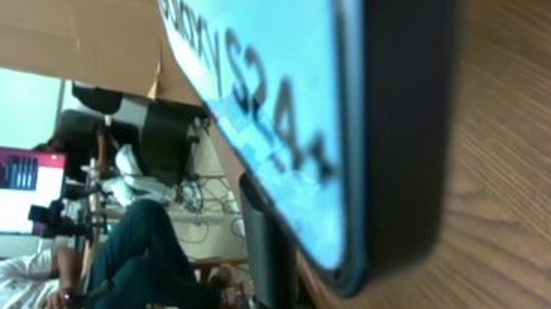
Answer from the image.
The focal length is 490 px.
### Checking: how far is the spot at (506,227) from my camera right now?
approx. 28.6 cm

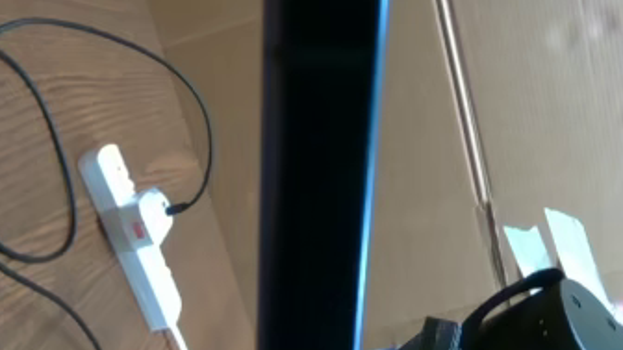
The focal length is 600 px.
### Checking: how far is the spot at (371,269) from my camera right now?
approx. 103.7 cm

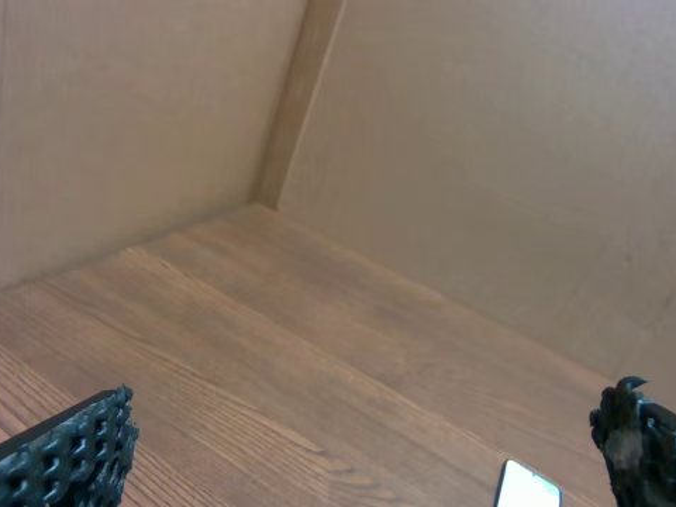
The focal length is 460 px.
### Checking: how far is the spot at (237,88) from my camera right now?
approx. 87.4 cm

